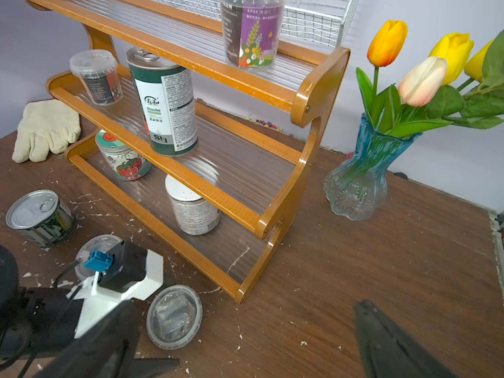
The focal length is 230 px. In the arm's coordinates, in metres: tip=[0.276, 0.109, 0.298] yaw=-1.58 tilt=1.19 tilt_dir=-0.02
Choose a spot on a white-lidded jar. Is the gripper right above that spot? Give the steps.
White-lidded jar: pixel (92, 64)
Spot straight below the gripper: (234, 376)
Gap right in the image ≈ -0.249 m
Gap up in the image ≈ 0.358 m
Image right, in the arm's axes = (cos(yaw), sin(yaw)) = (cos(-1.58), sin(-1.58)) = (-0.009, -1.000)
Image up, in the arm's axes = (-sin(yaw), cos(yaw)) = (1.000, -0.009)
Move = gap right * image right + gap up * image up = -0.249 * (-0.009, -1.000) + 0.358 * (1.000, -0.009) = (0.360, 0.246) m
New position = tip + move = (0.276, 0.109) + (0.360, 0.246) = (0.636, 0.355) m
Distance to move = sqrt(0.360^2 + 0.246^2) = 0.436 m
Lined up (within 0.02 m)? 0.436 >= 0.02, so no
